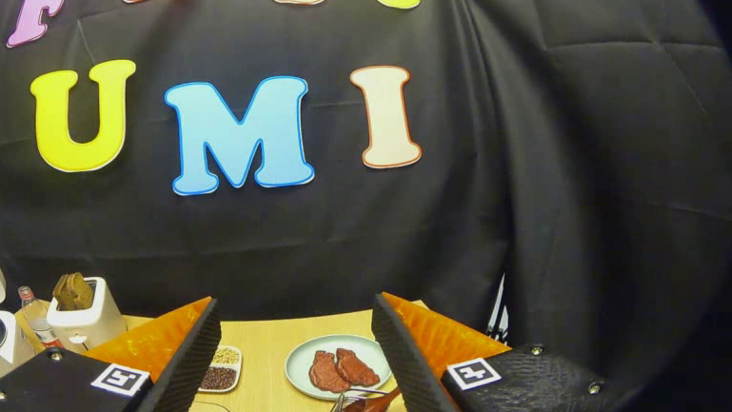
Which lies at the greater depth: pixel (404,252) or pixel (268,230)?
Pixel (404,252) sits farther back.
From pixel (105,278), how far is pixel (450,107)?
Straight line: 111.2 cm.
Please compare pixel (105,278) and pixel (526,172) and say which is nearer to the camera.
Going with pixel (105,278).
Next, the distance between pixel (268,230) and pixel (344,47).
I get 58.6 cm.
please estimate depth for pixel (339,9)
70.3 cm.
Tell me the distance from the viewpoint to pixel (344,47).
Somewhere near 72.4 cm.
